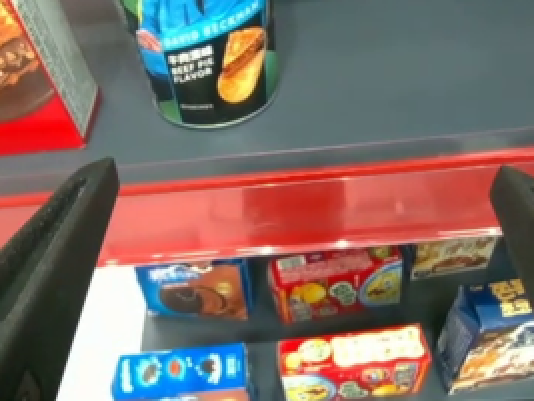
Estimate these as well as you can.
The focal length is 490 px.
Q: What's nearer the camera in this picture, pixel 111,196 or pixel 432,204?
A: pixel 111,196
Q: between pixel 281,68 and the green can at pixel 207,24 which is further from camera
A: pixel 281,68
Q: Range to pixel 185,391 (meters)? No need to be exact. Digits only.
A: 0.46
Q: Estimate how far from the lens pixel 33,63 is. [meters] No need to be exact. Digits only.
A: 0.19
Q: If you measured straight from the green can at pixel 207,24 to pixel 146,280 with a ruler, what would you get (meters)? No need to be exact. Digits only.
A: 0.42
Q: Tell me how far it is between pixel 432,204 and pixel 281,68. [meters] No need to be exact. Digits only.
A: 0.10
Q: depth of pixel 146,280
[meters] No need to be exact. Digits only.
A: 0.56
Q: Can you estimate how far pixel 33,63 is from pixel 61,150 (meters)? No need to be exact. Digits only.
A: 0.04
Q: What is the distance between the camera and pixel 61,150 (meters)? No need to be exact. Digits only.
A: 0.22
